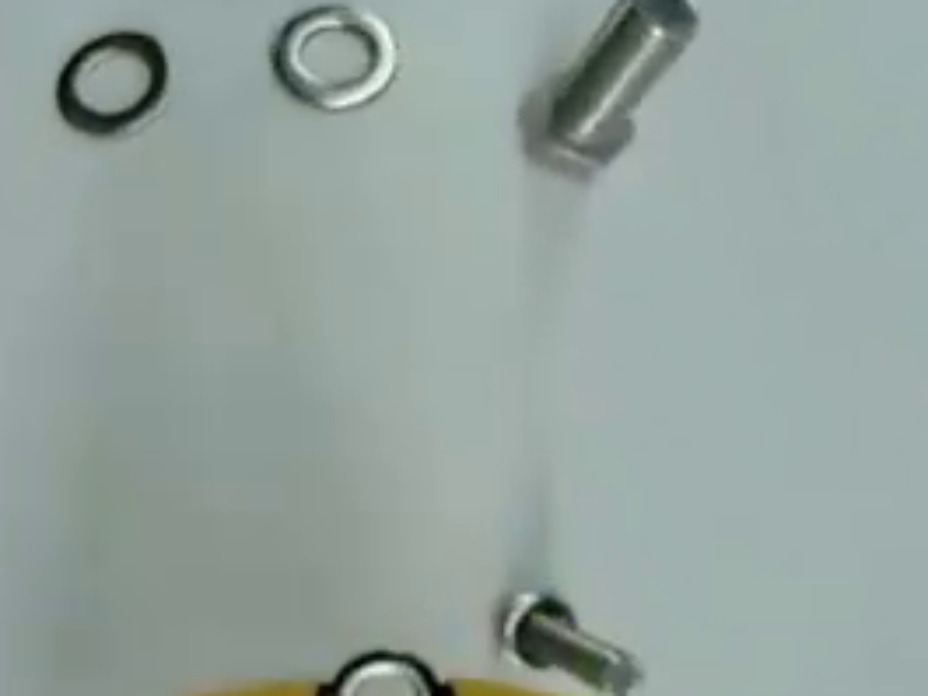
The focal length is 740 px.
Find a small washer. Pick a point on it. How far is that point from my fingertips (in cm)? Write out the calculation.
Where the fingertips would meet: at (385, 687), depth ≈ 12.5 cm
Small washer: at (337, 19), depth ≈ 20.7 cm
Ahead = object depth - fingertip depth = 20.7 - 12.5 = 8.2 cm
Right of the fingertips ≈ -1.2 cm
Down from the fingertips ≈ -16.1 cm
Straight-line distance = sqrt(ahead^2 + right^2 + down^2) = sqrt(8.2^2 + (-1.2)^2 + (-16.1)^2) = 18.1 cm
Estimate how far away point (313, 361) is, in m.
0.190
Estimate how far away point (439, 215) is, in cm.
20.0
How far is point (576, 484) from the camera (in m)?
0.190
